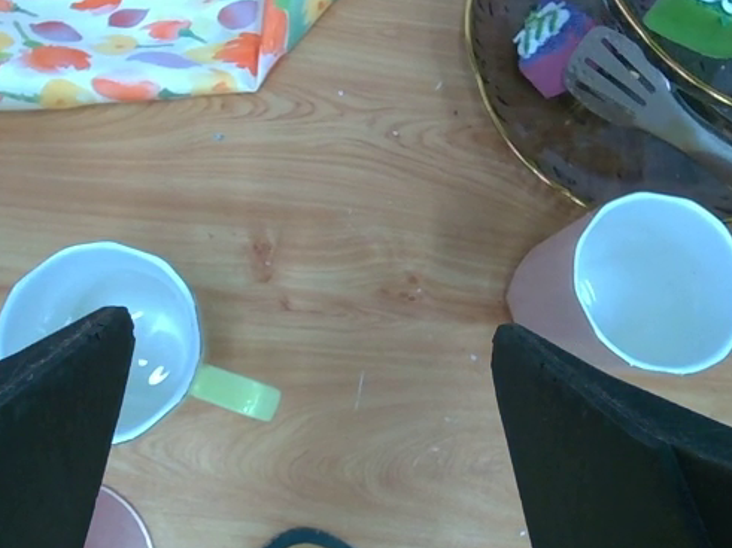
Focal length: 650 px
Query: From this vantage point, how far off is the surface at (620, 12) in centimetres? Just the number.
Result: 27.8
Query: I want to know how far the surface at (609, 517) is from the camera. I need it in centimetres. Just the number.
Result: 9.3
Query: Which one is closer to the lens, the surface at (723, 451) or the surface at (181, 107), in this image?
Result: surface at (723, 451)
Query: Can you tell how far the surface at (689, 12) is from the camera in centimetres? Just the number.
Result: 29.2
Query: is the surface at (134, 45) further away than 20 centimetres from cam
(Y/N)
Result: Y
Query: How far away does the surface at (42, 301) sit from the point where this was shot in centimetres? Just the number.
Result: 26.3
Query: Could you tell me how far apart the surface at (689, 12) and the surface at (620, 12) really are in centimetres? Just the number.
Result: 3.8
